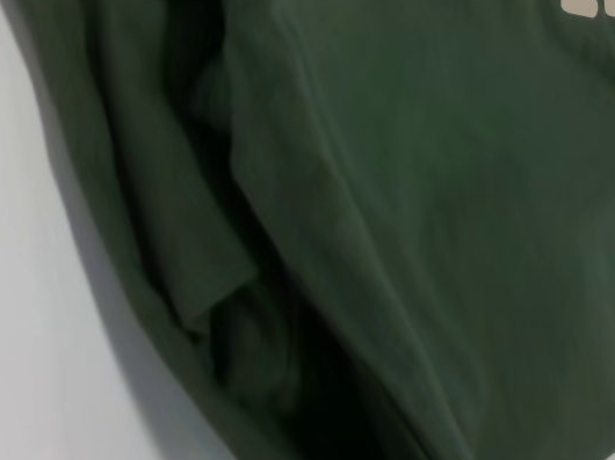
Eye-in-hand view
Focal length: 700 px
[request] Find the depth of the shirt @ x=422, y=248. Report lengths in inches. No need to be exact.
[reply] roughly 10 in
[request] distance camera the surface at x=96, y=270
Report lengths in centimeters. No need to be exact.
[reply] roughly 19 cm
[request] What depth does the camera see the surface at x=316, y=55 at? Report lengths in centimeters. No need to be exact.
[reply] roughly 22 cm
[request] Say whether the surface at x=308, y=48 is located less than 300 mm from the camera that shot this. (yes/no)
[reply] yes
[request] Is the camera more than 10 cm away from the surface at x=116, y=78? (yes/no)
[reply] yes
